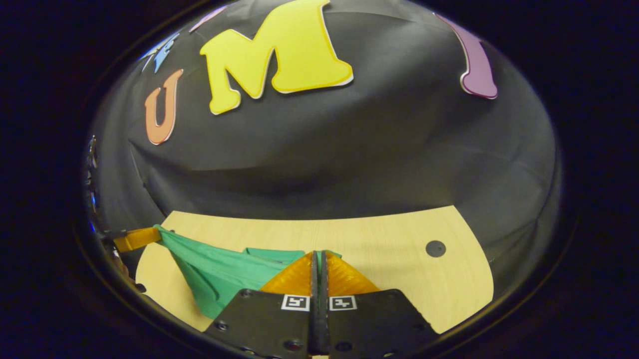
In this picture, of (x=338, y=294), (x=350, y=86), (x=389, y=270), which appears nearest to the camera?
(x=338, y=294)

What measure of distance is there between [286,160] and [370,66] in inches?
11.22

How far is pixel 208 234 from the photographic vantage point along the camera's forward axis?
1.247ft

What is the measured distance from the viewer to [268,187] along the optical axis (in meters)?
0.42

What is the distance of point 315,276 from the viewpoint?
0.09 metres

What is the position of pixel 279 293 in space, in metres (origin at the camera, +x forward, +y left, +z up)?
(0.071, 0.024, -0.074)

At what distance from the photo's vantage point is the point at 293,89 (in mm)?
249

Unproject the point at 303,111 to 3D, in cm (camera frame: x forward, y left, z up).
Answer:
(27.7, 3.3, 15.5)

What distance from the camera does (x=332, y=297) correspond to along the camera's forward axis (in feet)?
0.21

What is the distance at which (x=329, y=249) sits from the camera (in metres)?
0.33

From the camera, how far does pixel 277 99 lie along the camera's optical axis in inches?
10.47

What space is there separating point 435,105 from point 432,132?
69 millimetres

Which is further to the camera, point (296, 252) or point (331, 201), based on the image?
point (331, 201)

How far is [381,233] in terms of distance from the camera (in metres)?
0.34

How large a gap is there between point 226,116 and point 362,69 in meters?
0.31

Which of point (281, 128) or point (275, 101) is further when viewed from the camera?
point (281, 128)

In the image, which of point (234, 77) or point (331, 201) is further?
point (331, 201)

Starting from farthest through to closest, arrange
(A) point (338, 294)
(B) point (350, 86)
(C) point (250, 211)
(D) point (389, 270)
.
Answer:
(C) point (250, 211)
(D) point (389, 270)
(B) point (350, 86)
(A) point (338, 294)

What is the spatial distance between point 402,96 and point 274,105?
24.6 cm

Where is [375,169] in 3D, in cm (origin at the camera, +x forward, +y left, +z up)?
(33.9, -12.1, 3.5)

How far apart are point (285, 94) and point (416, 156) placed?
306 mm

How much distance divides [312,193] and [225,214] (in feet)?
1.26

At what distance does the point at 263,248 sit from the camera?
34.1cm
